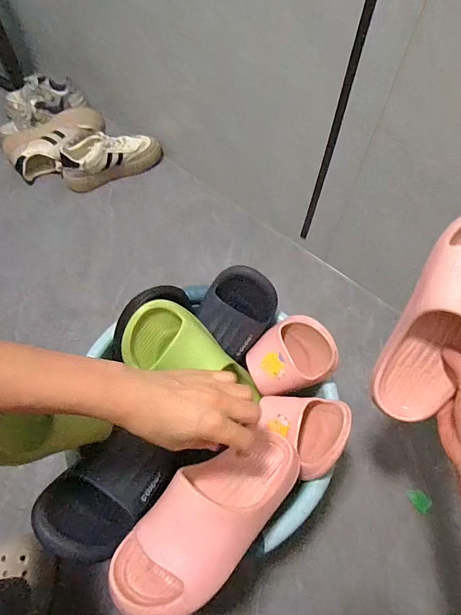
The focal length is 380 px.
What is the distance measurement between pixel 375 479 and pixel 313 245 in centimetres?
48.1

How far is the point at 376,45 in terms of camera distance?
511 mm

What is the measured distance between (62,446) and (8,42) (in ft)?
3.587

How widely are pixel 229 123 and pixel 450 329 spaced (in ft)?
2.115

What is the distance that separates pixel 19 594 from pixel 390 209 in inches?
29.61

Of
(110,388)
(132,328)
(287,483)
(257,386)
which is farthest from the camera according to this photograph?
(257,386)

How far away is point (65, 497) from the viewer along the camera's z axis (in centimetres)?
40.9

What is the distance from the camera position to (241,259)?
0.842 m

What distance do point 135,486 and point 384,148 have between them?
597 mm

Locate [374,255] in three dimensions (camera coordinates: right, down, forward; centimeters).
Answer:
(28.3, -10.2, 74.0)

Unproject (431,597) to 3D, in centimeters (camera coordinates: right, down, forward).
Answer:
(29.9, 43.2, 55.8)

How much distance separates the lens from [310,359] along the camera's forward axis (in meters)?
0.542

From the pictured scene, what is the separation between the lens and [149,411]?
0.324 m

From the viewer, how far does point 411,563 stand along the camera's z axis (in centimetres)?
57.3

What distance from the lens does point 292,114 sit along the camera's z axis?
2.319 ft

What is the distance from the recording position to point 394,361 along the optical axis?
413 mm

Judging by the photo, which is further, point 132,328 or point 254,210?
point 254,210

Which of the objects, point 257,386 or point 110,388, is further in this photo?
point 257,386

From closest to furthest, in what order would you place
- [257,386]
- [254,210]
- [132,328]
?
1. [132,328]
2. [257,386]
3. [254,210]

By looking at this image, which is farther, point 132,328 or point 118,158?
point 118,158

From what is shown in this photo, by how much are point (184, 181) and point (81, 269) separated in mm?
346

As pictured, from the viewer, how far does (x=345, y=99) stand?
0.588 m

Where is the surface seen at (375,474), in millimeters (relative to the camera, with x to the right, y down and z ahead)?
(240, 276, 624)
